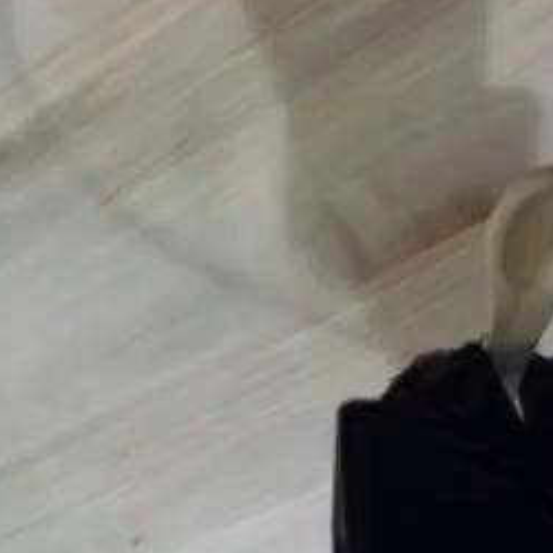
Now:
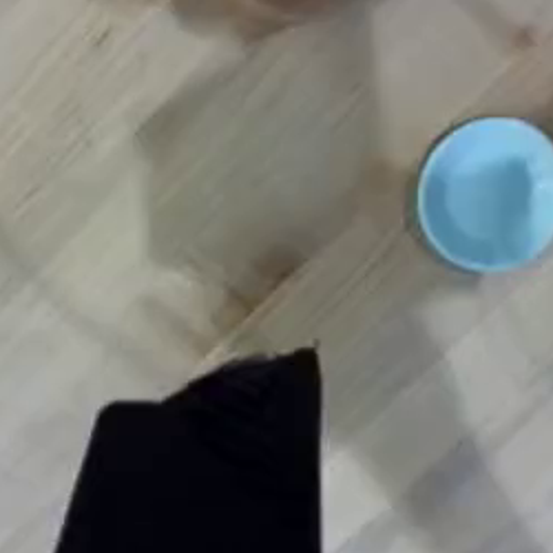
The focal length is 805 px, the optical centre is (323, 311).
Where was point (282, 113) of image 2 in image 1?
[545, 37]
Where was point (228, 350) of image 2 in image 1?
[392, 281]
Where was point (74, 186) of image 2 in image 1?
[292, 55]
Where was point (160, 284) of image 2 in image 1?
[348, 189]
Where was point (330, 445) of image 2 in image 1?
hidden
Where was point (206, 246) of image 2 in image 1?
[411, 162]
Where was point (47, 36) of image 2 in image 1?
out of view
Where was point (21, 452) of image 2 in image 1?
[146, 325]
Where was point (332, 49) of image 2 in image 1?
out of view
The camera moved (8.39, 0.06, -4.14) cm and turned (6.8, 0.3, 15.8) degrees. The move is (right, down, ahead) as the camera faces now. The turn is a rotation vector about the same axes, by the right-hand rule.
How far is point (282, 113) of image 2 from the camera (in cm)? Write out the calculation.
Same point in image 1: (545, 37)
Lens distortion: small
Corrected for the turn = (545, 37) rotated by (-6.8, -0.3, -15.8) degrees = (466, 92)
Shift in x = 466 - 282 = 184 px
Pixels from centre = 466 - 323 = 143 px
Depth = (focal length × move right - pixels from centre × move ahead) / shift = (805 × 8.39 - 143 × (-4.14)) / 184 = (6753.95 - (-592.02)) / 184 = 7345.97 / 184 = 39.9 cm
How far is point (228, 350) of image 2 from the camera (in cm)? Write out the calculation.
Same point in image 1: (392, 281)
Lens distortion: small
Corrected for the turn = (392, 281) rotated by (-6.8, -0.3, -15.8) degrees = (390, 358)
Shift in x = 390 - 228 = 162 px
Pixels from centre = 390 - 323 = 67 px
Depth = (focal length × move right - pixels from centre × move ahead) / shift = (805 × 8.39 - 67 × (-4.14)) / 162 = (6753.95 - (-277.38)) / 162 = 7031.33 / 162 = 43.4 cm
